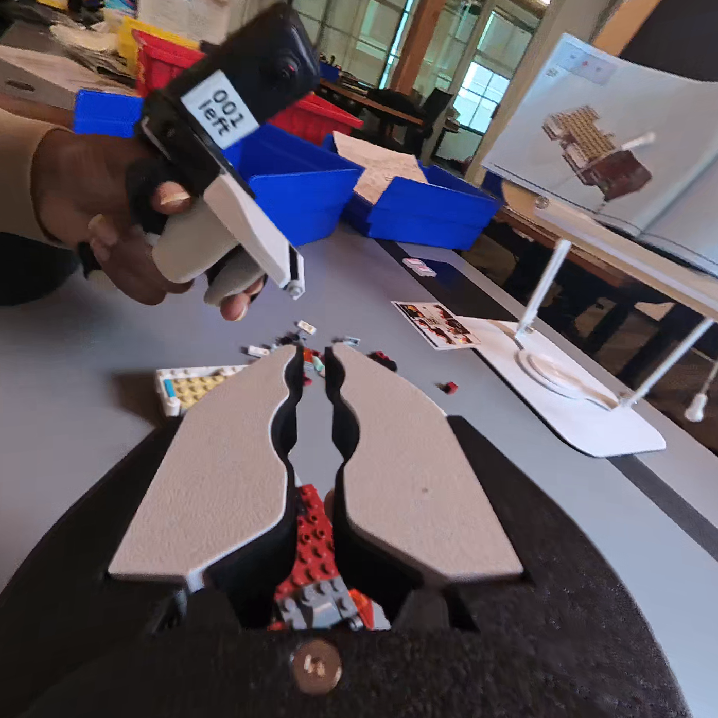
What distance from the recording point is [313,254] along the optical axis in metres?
0.552

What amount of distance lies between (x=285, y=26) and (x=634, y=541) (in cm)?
41.0

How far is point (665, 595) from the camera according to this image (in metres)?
0.294

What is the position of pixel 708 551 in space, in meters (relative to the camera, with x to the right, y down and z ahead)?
(0.274, 0.153, 0.355)

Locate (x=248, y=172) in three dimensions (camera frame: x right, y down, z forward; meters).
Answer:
(-0.179, -0.294, 0.651)

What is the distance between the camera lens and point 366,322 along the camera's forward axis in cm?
45.0

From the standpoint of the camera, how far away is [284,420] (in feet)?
0.315

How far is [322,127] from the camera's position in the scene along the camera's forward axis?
849mm

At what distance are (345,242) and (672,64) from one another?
38.6 cm

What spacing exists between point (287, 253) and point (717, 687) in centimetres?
33.7

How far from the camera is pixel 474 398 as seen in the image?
0.410m

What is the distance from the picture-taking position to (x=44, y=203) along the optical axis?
232 millimetres

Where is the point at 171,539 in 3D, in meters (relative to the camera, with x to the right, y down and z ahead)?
(-0.031, 0.030, 0.064)

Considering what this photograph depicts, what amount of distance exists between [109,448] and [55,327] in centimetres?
11.5

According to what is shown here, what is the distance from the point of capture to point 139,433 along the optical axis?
0.748 ft

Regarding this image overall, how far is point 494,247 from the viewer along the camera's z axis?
3937 mm

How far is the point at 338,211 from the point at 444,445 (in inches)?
22.18
